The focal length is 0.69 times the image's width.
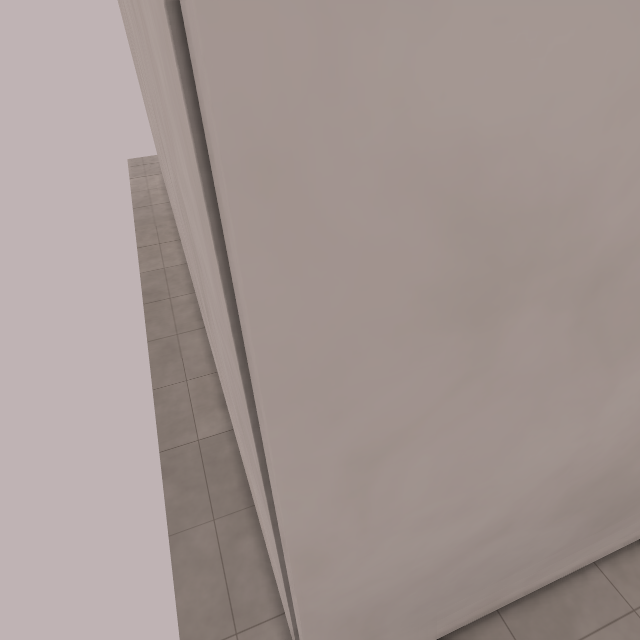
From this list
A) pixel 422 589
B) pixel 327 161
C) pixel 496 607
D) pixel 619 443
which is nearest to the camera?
pixel 327 161

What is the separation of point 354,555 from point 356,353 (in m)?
0.434

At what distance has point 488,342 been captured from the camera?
1.661 feet

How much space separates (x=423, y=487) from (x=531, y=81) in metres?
0.534

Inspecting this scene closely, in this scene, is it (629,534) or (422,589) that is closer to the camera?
(422,589)

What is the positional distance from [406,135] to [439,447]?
428mm

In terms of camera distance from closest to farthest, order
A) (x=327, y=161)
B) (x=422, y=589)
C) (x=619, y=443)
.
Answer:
1. (x=327, y=161)
2. (x=619, y=443)
3. (x=422, y=589)

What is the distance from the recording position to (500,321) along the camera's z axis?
0.492 meters

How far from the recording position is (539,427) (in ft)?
2.233

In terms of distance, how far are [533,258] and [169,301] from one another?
7.592 feet

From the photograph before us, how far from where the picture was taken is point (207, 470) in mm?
1645

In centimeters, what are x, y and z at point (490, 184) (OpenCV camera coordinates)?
(14.4, -11.4, 37.7)

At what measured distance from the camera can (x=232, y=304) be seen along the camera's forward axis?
42.6 cm

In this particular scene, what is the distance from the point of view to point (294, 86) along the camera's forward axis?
277 millimetres

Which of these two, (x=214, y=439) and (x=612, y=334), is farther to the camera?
(x=214, y=439)

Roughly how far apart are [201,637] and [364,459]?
3.436 feet

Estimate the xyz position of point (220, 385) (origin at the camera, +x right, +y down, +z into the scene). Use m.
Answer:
(-0.442, 0.291, 1.981)

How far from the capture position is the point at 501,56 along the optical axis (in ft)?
1.033

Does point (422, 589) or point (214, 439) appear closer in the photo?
point (422, 589)

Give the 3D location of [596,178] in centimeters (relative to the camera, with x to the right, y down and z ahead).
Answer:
(25.9, -13.2, 41.8)

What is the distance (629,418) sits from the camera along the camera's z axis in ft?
2.591

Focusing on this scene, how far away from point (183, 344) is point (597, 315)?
1949mm

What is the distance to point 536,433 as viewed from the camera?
68.9 cm
